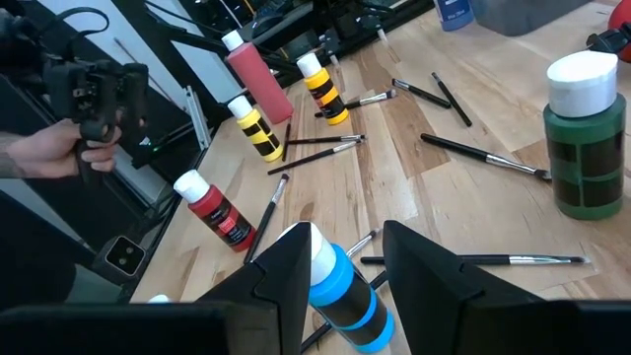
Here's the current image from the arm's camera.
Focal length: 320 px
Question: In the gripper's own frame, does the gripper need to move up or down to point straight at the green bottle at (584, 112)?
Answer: Up.

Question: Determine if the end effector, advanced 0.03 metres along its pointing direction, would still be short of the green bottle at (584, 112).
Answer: Yes.

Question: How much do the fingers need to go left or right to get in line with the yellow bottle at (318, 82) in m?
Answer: Left 0.016 metres.

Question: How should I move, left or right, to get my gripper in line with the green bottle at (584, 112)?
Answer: Right.

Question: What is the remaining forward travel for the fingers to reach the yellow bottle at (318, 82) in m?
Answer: Approx. 0.351 metres.

